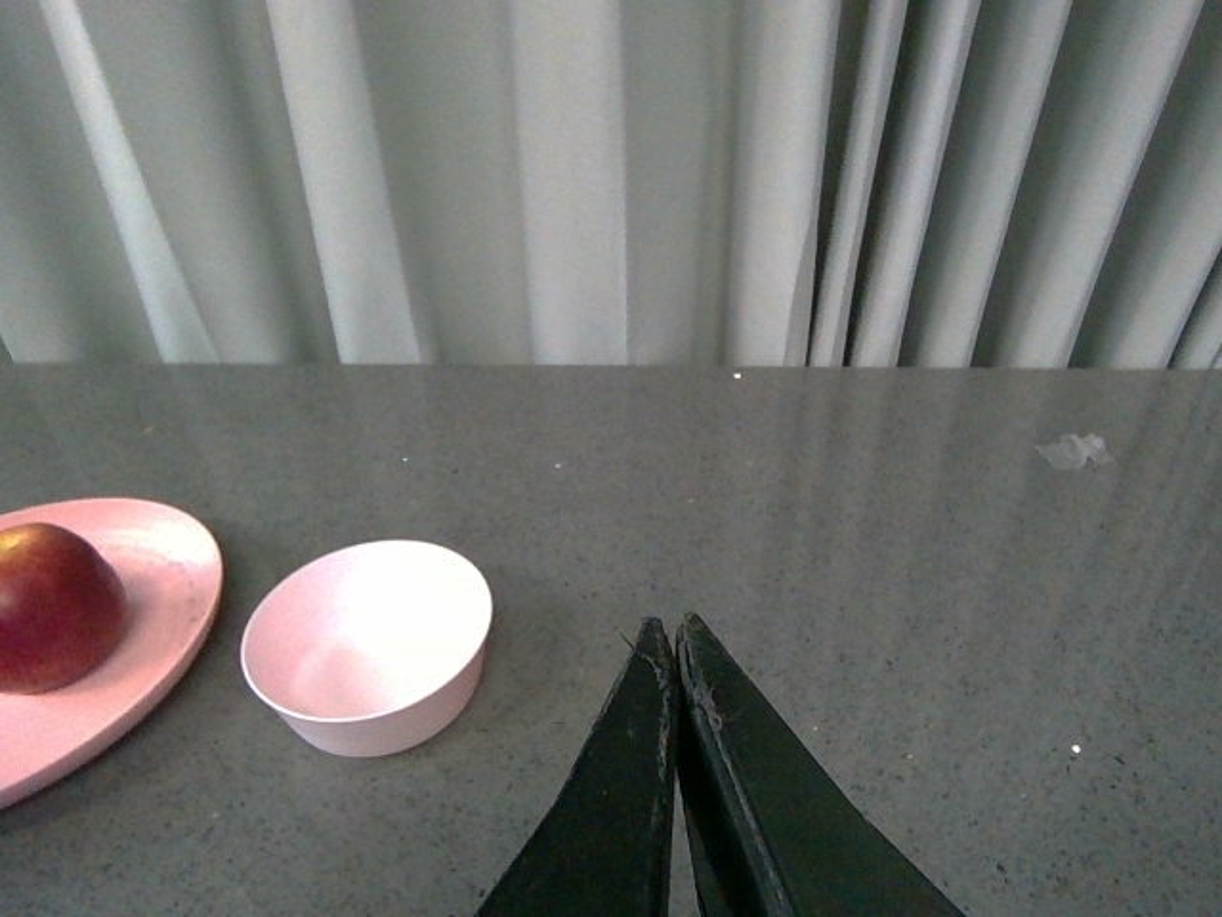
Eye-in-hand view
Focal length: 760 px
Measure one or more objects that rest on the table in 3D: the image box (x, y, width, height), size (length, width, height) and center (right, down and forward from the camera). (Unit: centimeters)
1. pink bowl: [241, 541, 252, 216], [12.1, 11.6, 4.1], [-11.9, 9.9, 39.1] cm

